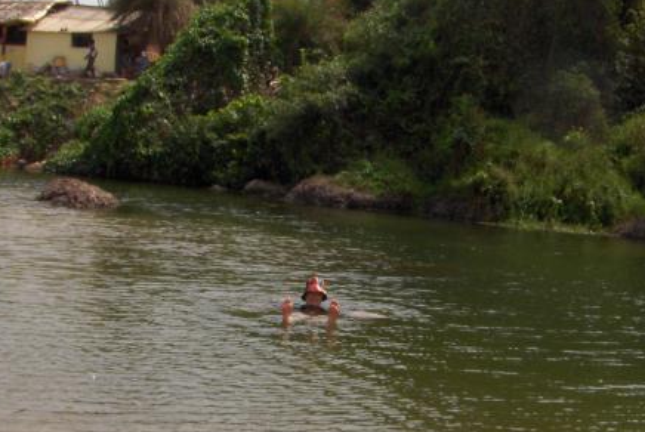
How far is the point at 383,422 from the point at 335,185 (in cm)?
2972

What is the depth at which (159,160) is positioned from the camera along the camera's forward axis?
48.2m

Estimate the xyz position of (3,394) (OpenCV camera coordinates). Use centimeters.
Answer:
(-358, 200, 1238)

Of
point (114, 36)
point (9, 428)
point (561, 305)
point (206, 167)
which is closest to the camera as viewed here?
point (9, 428)

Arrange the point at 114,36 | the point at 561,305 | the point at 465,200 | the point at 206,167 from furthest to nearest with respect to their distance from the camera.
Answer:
the point at 114,36 → the point at 206,167 → the point at 465,200 → the point at 561,305

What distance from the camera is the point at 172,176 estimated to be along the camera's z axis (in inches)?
1899

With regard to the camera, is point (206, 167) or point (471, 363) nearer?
point (471, 363)

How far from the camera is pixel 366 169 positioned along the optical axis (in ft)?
140

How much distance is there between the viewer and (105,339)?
51.2ft

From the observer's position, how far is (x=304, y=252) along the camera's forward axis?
26183 millimetres

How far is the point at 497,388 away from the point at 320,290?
4.54 m

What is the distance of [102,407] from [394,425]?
3237 millimetres

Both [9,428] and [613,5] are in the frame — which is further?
[613,5]

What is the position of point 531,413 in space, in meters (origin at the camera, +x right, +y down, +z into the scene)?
(2.49, 2.35, 12.78)

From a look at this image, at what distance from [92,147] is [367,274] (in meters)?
29.4

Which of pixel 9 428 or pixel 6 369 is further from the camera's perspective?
pixel 6 369

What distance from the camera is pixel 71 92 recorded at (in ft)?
188

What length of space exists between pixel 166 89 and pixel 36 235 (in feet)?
81.3

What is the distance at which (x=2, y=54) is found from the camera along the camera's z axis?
215 feet

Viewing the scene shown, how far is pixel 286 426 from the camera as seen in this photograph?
1182 centimetres

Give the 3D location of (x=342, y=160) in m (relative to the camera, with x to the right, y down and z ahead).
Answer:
(0.82, -2.26, 44.00)

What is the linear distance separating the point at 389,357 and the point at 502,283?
7.98 meters

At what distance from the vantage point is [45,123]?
182 feet
